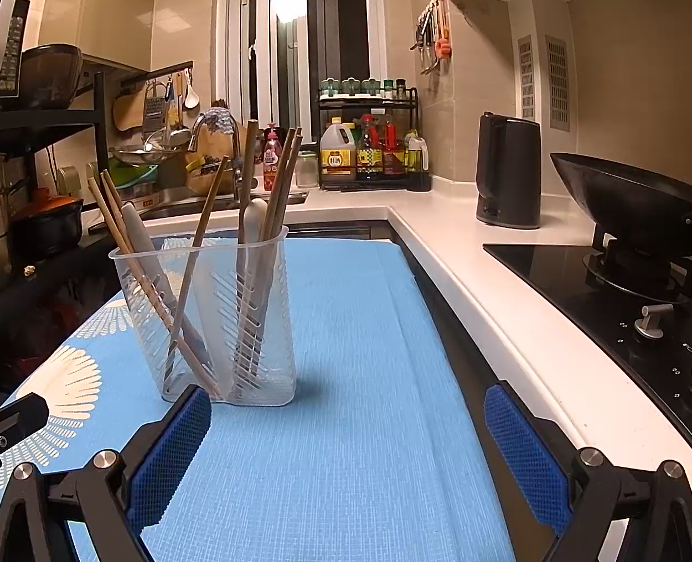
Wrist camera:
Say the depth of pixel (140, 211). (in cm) 120.5 centimeters
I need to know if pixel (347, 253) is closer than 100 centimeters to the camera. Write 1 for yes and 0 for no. 1
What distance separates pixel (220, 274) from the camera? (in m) 0.244 meters
